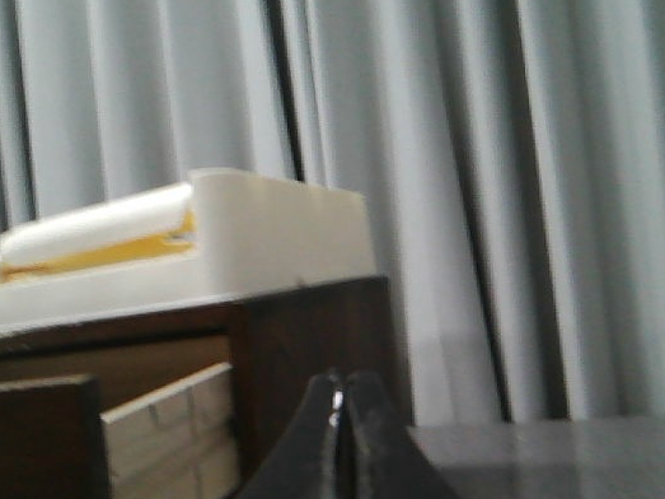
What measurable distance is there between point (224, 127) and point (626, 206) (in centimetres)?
53.3

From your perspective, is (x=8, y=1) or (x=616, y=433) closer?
(x=616, y=433)

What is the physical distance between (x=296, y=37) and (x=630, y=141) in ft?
1.479

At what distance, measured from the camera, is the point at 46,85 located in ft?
2.949

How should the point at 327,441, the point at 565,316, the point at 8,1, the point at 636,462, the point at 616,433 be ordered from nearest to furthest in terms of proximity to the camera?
the point at 327,441 < the point at 636,462 < the point at 616,433 < the point at 565,316 < the point at 8,1

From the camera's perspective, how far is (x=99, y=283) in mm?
360

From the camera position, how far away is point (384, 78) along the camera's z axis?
84.3 centimetres

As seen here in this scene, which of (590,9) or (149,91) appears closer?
(590,9)

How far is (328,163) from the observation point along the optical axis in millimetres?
838

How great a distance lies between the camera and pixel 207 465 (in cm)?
28.4

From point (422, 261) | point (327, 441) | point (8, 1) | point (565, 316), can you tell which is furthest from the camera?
point (8, 1)

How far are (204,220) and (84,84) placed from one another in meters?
0.694

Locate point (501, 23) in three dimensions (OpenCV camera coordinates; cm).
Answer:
(21.9, -29.3, 80.8)

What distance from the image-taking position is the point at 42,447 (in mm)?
231

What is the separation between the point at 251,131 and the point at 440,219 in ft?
0.956

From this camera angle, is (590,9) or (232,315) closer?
(232,315)

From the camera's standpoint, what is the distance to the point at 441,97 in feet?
2.690

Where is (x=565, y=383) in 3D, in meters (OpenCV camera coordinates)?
(0.288, 0.166, 0.769)

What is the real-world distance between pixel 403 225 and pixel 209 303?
20.39 inches

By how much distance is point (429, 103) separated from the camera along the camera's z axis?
80.8 centimetres

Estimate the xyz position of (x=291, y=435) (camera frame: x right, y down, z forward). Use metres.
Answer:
(-0.006, 0.027, 0.089)

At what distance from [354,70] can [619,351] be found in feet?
1.657

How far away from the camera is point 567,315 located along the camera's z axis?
745 millimetres
